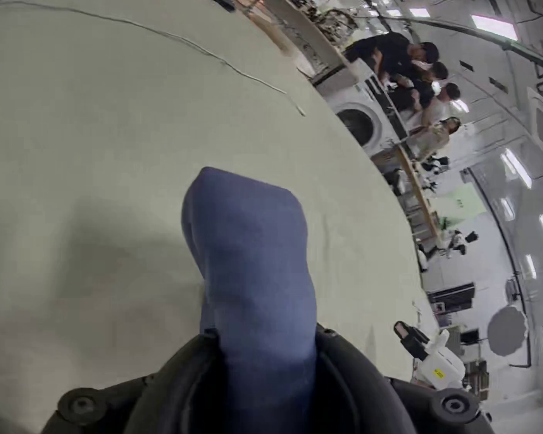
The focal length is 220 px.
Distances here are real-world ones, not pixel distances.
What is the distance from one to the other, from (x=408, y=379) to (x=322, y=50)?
1892 mm

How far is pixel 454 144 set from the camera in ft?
16.142

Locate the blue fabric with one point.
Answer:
(257, 289)

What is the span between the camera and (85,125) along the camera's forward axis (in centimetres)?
15.7

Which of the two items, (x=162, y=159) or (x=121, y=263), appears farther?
(x=162, y=159)

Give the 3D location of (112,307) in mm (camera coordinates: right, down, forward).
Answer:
(-128, 72, 138)

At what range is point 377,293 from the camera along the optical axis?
1.890ft

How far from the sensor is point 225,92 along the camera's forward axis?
349 millimetres

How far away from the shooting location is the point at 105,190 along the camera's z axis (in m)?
0.163

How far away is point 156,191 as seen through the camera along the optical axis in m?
0.206

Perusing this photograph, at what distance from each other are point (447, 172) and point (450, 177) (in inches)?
9.76

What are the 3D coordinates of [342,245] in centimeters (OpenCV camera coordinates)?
(16.4, 6.5, 49.0)

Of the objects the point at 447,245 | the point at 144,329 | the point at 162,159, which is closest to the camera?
the point at 144,329

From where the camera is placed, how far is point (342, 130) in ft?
2.947

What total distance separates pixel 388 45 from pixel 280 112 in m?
1.881

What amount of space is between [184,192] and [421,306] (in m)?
1.233

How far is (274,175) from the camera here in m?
0.376

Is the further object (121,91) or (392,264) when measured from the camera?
(392,264)
